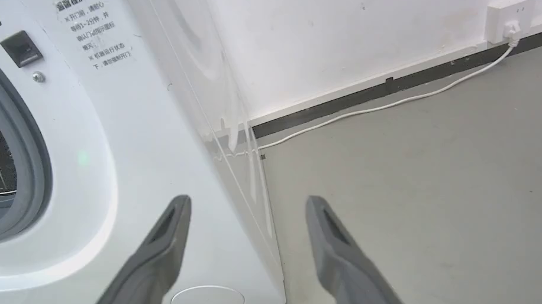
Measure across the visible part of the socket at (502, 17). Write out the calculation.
Physical size ~ 10.8 cm
Edges: (486, 16), (531, 21)
Size in the image = sqrt((531 - 486)**2 + (21 - 16)**2) = 45 px
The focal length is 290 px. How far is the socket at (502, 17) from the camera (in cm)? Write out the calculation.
Depth = focal length * physical size / size in the image = 290 * 10.8 / 45 = 69.6 cm
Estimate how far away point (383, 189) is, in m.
0.60
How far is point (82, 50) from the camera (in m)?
0.20
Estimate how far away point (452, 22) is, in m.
0.68
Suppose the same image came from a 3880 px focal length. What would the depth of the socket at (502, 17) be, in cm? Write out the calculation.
Depth = focal length * physical size / size in the image = 3880 * 10.8 / 45 = 931.2 cm
